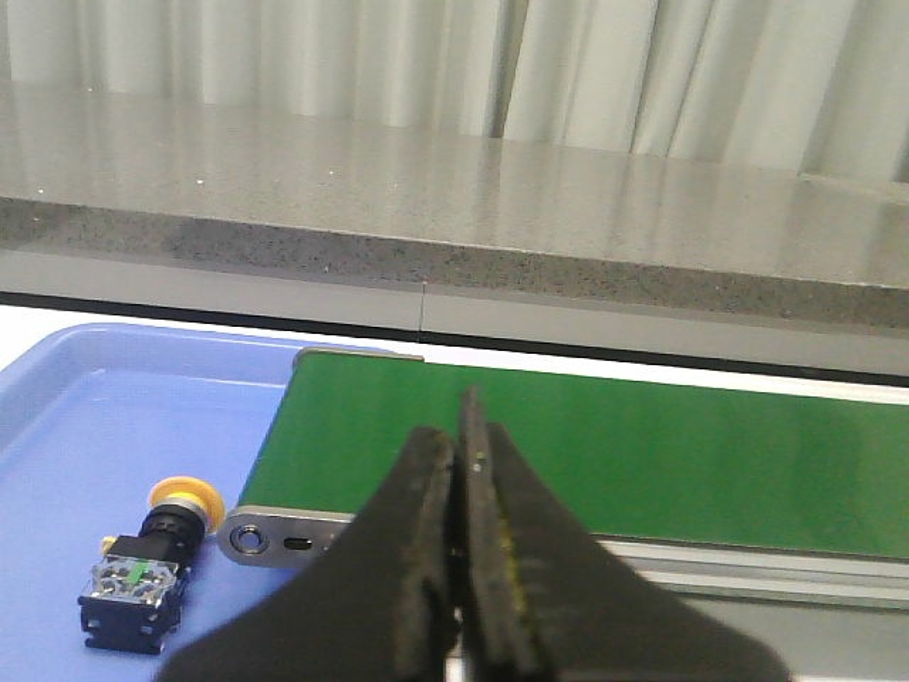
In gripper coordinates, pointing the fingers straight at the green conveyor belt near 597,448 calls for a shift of 3.0 inches right and 4.8 inches down.
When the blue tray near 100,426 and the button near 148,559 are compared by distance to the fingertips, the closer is the button.
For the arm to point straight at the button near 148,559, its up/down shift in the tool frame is 5.5 inches down.
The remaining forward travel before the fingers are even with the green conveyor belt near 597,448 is 8.5 inches.
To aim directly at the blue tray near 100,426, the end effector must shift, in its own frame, down.
